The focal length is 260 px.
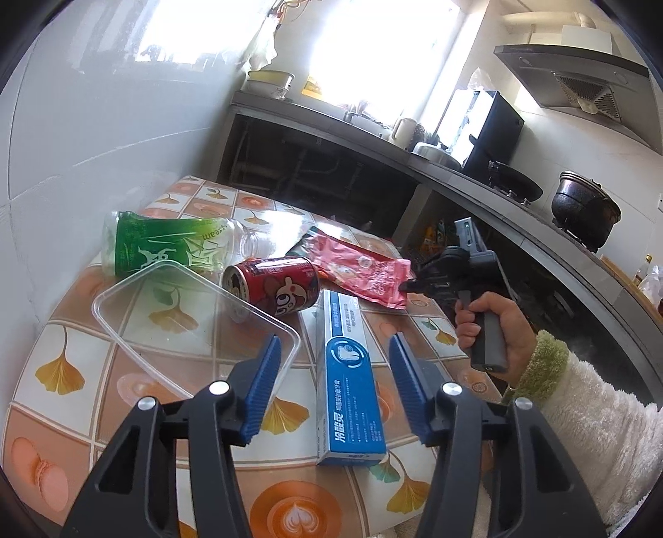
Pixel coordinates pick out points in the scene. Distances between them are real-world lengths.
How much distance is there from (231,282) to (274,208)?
366 mm

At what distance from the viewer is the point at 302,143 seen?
1150 mm

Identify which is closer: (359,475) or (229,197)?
(359,475)

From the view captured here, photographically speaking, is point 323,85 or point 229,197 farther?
point 323,85

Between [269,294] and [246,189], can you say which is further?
[246,189]

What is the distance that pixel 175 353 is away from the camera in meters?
0.186

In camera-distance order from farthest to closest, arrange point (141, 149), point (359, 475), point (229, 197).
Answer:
point (229, 197) → point (141, 149) → point (359, 475)

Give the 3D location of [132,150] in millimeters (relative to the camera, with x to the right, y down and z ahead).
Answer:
(-318, -205, 275)

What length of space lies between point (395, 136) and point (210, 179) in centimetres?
119.1

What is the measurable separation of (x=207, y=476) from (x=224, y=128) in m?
1.233

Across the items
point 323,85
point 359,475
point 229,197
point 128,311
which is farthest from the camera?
point 323,85

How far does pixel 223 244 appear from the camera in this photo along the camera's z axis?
26.3 cm

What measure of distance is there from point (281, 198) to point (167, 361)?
4.718 ft

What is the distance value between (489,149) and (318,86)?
112.7 centimetres

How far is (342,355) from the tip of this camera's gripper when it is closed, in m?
0.100

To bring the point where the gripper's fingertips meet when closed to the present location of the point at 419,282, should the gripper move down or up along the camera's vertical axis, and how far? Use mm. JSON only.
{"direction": "up", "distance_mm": 30}

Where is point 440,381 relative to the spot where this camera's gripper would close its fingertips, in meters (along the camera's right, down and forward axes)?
(0.040, 0.003, -0.049)

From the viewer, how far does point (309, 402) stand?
206 mm

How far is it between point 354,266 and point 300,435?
297 mm

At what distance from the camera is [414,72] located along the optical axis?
1.325 m

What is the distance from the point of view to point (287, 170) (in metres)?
1.434

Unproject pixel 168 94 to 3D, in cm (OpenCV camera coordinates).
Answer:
(-30.5, -34.4, 30.7)

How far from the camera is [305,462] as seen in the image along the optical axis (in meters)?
0.155

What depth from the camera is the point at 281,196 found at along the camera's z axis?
58.57 inches

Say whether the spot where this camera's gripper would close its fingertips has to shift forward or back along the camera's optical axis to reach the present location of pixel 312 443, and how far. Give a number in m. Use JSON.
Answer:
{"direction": "forward", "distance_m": 0.042}

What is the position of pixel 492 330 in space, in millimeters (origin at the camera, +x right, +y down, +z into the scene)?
(170, 55, 229)

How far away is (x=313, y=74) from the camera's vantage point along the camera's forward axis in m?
1.262
